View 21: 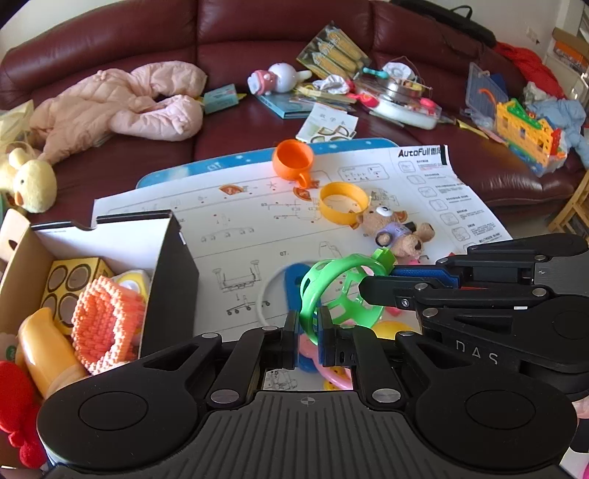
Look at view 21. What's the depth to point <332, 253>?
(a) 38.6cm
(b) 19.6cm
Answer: a
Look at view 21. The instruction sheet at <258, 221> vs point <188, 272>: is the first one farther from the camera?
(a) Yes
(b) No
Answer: a
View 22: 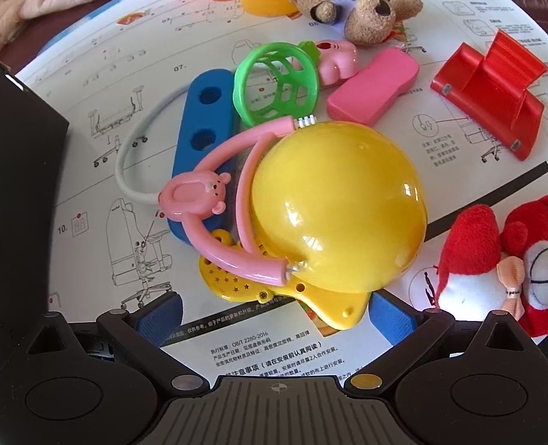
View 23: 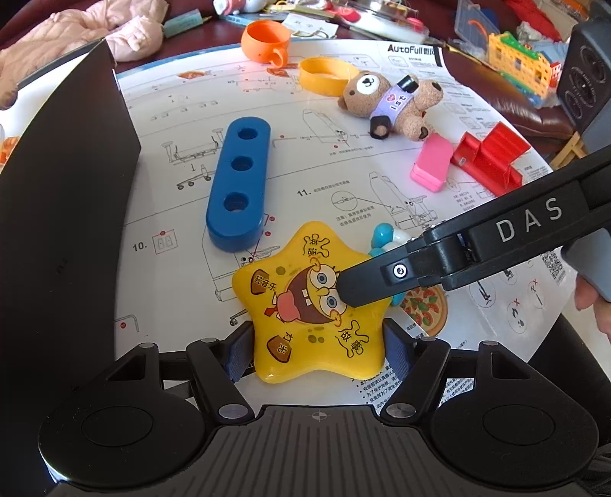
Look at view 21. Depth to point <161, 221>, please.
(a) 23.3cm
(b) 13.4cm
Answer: a
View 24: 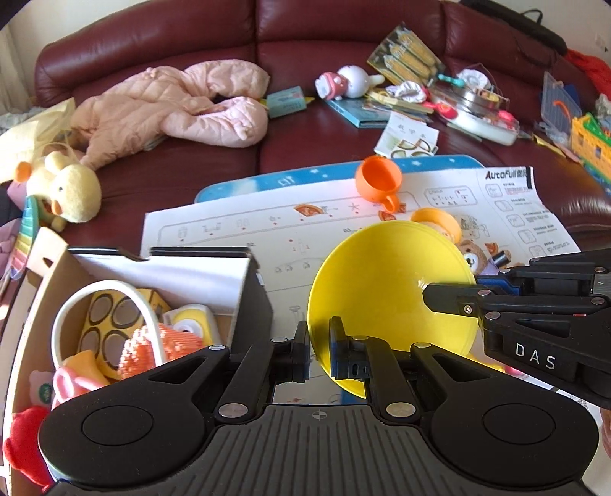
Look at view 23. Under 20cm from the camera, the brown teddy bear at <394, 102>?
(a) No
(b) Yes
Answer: a
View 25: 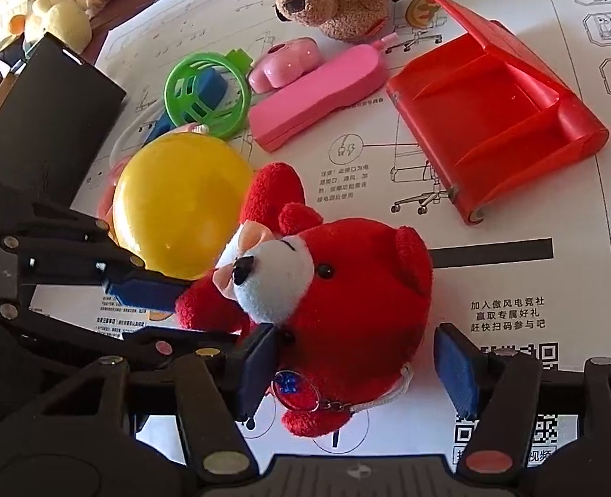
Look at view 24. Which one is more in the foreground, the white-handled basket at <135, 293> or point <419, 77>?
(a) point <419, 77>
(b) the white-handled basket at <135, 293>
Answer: b
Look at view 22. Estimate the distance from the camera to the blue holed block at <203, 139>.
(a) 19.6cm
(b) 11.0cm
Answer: a
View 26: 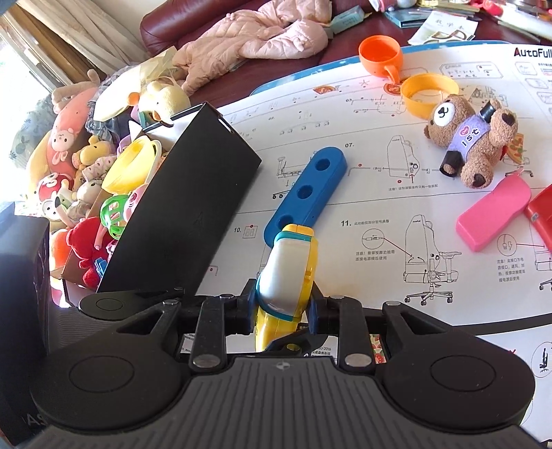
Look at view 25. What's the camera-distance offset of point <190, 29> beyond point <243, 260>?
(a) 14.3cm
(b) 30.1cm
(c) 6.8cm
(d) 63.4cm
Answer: b
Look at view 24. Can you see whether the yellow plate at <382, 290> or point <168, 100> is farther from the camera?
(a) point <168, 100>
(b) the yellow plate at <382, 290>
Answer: a
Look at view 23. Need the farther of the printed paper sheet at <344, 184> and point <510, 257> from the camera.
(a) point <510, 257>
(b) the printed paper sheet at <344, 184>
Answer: b
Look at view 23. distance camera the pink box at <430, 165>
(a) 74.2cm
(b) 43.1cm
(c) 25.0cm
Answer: c
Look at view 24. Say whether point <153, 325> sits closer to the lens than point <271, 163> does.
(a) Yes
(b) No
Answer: a
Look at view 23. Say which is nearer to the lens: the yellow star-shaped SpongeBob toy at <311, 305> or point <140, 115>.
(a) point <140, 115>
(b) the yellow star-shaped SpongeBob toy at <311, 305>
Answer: b
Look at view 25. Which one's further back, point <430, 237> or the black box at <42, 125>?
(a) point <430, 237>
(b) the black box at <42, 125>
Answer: b
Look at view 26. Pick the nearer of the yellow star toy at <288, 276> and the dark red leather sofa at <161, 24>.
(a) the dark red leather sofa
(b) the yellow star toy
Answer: b
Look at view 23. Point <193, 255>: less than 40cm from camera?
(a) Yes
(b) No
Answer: a
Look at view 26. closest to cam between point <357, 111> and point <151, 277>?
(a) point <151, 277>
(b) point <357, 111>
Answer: a
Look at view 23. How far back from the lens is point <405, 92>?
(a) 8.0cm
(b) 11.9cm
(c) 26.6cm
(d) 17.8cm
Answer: c
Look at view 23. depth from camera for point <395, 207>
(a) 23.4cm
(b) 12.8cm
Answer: a
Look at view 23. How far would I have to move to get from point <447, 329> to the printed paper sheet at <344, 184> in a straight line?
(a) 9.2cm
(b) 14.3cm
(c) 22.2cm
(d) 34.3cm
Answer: b
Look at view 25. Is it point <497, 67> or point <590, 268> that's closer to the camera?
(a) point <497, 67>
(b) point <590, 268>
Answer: b
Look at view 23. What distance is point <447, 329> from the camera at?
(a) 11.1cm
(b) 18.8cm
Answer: b
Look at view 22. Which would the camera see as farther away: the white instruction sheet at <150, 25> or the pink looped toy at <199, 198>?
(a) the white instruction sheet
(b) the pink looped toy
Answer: a
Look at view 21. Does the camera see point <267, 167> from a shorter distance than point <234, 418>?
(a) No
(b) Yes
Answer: a
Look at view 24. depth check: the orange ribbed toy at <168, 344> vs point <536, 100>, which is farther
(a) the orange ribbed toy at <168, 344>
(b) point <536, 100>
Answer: b
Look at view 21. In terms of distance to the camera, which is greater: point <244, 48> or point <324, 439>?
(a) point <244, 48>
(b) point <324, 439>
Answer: a
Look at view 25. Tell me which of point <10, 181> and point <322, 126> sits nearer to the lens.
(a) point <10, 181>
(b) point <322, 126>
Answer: b
